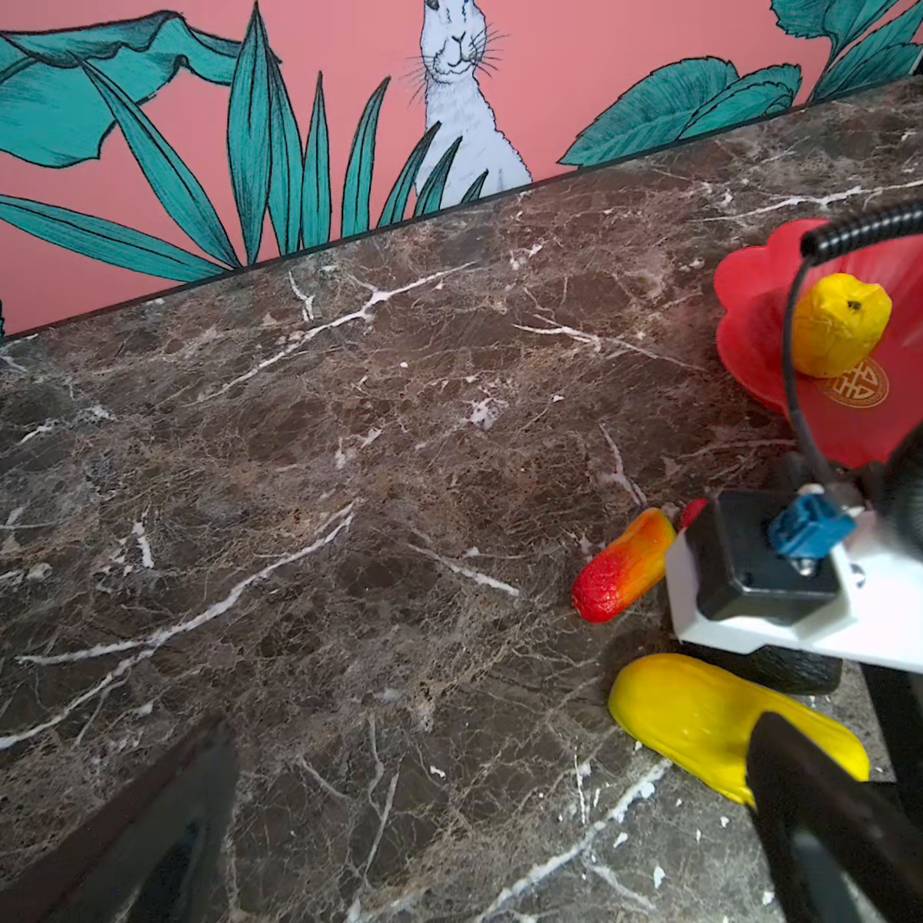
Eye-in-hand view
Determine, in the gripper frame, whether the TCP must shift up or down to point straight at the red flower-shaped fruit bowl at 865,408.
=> You'd move down.
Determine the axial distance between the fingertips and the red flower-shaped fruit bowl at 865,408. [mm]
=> About 310 mm.
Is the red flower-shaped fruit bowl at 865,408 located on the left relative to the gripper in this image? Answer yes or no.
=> No
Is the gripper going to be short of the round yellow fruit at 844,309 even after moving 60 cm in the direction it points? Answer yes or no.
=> No
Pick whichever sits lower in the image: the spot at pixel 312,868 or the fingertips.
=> In the image, the spot at pixel 312,868 appears lower than the fingertips.
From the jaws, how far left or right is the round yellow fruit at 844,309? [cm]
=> Just about 26.1 cm to the right.
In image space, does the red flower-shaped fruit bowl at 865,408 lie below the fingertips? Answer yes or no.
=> No.
